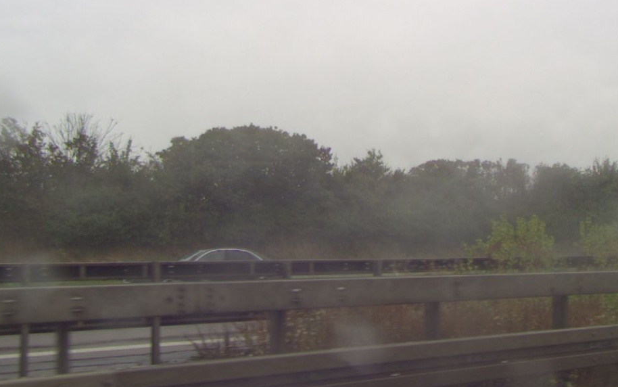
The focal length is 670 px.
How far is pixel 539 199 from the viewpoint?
43657 mm

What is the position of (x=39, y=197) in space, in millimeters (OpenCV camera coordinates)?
(-11399, 158, 28231)

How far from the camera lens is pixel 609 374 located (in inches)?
228

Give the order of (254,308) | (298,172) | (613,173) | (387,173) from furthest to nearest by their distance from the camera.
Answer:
(613,173), (387,173), (298,172), (254,308)

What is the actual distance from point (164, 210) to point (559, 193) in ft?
93.1

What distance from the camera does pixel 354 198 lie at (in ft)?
116

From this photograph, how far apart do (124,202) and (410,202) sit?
53.4 feet

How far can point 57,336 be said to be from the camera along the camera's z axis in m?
3.52

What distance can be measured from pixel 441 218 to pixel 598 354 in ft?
106

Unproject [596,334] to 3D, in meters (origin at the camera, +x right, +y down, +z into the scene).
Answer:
(2.29, 1.08, 5.25)

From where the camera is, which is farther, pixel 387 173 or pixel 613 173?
pixel 613 173

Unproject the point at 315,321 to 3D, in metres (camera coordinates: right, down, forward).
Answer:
(0.07, 1.33, 7.14)

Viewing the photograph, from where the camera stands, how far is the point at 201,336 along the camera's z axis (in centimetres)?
796

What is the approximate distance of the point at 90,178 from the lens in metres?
30.3

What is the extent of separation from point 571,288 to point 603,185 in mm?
43007

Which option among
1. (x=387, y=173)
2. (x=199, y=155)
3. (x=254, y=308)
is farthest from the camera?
(x=387, y=173)

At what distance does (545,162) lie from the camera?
46909mm

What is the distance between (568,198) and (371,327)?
4221cm

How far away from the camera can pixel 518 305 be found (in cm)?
639

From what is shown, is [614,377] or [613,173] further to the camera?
[613,173]

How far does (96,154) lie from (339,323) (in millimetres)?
27324

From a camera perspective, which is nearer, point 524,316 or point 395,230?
point 524,316

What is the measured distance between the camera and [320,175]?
3484 centimetres
